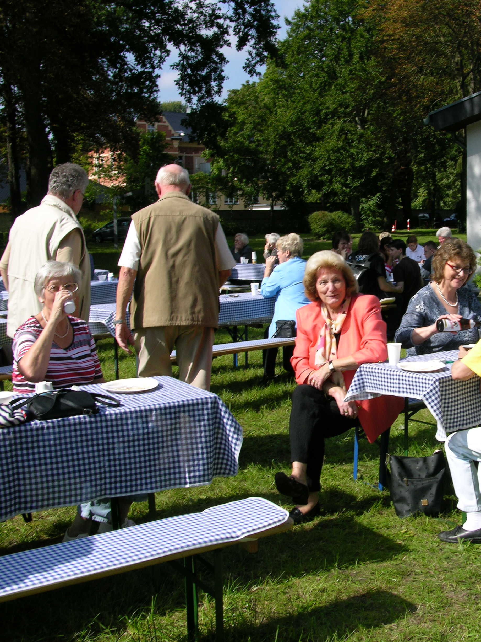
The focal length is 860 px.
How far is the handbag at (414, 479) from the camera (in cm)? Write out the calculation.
Opposite edges: (436, 450), (436, 514)
Physical size ≈ 32.0 cm
Size in pixels = 514 - 450 = 64 px
Depth = focal length × physical size / size in pixels = 860 × 32.0 / 64 = 430.0 cm
